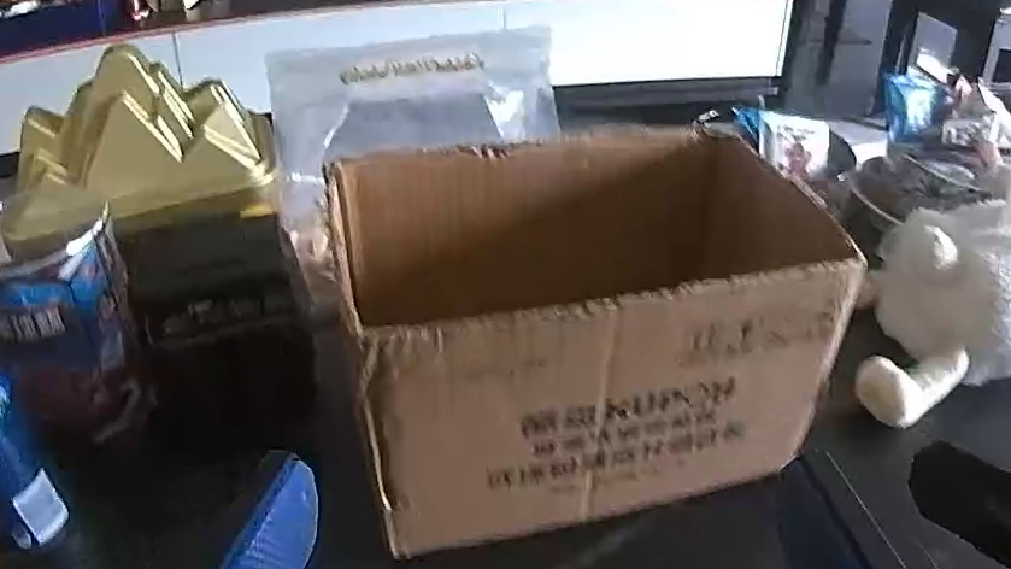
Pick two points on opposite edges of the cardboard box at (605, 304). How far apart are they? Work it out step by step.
Physical size ≈ 20.3 cm
Edges: (576, 136), (641, 507)
Apparent size = √((641 - 576)² + (507 - 136)²) = 377 px
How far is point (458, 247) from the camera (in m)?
0.421
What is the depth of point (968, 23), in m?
1.532
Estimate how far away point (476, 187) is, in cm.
40.3
